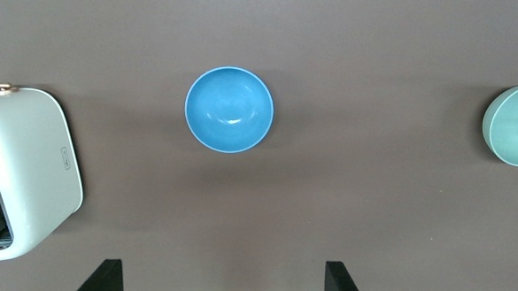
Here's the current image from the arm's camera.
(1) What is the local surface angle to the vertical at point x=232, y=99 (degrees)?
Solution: 87
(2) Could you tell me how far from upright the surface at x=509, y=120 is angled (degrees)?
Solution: 85
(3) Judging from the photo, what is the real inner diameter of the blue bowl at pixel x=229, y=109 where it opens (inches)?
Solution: 4.9
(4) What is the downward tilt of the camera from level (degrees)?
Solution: 71
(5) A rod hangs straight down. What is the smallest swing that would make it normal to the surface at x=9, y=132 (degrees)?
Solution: 88
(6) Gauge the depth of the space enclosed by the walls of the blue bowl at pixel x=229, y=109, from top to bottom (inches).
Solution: 1.4
